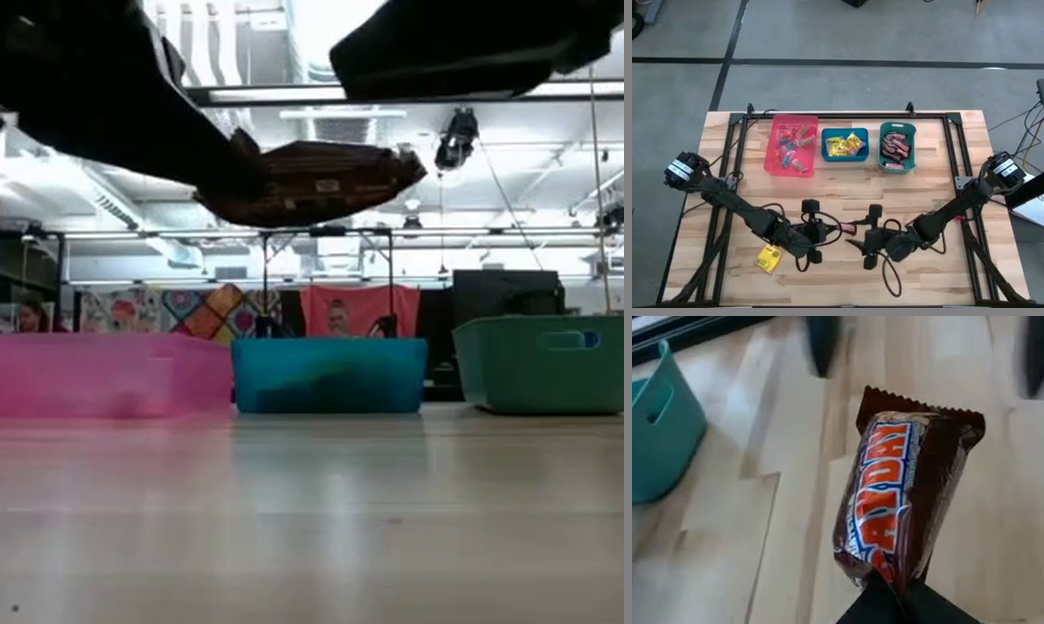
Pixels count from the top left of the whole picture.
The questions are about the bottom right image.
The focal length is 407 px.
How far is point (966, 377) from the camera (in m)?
0.321
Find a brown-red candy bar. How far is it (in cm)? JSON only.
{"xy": [900, 495], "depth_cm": 10.8}
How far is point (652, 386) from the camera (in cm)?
33.1
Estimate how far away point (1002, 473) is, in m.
0.257
